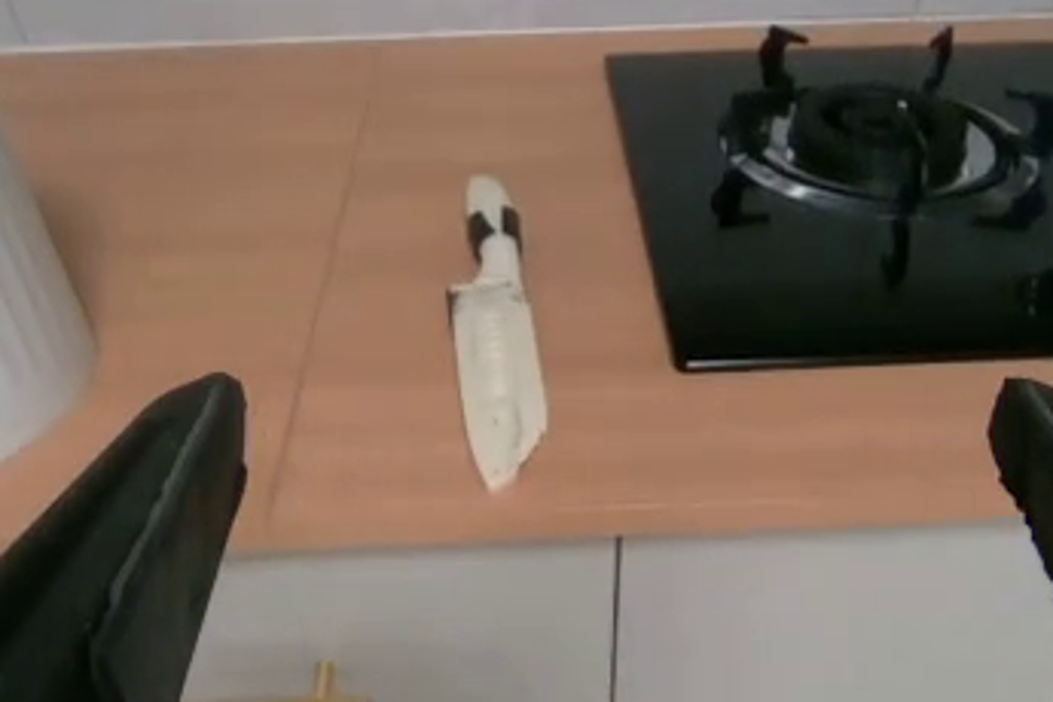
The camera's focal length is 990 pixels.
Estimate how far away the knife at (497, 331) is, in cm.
50.7
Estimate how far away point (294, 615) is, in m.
0.486
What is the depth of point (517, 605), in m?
0.492
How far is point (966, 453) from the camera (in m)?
0.456
